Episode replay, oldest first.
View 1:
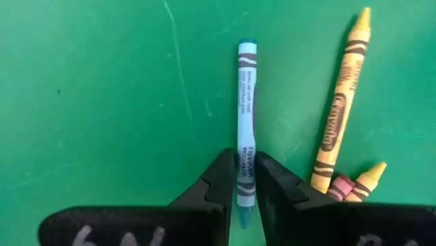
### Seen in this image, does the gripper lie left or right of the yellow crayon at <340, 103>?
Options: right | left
left

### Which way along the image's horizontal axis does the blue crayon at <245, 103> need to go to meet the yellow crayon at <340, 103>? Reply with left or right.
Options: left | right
right

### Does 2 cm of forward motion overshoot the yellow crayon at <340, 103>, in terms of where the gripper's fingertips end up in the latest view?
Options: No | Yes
Yes

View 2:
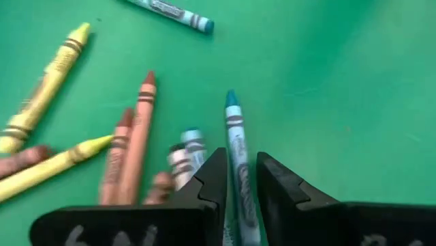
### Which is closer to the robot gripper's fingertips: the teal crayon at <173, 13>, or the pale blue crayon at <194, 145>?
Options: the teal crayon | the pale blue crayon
the pale blue crayon

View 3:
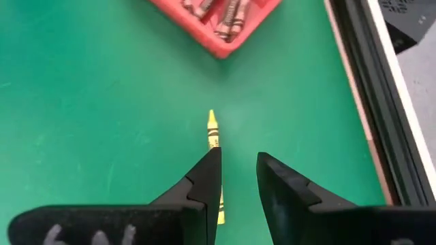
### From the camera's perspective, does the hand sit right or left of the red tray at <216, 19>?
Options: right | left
right

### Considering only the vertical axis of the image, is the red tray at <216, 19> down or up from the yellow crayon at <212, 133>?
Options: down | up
up

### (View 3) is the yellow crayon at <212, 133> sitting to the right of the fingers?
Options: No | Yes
No

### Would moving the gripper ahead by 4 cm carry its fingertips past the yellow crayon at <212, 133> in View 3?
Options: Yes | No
No

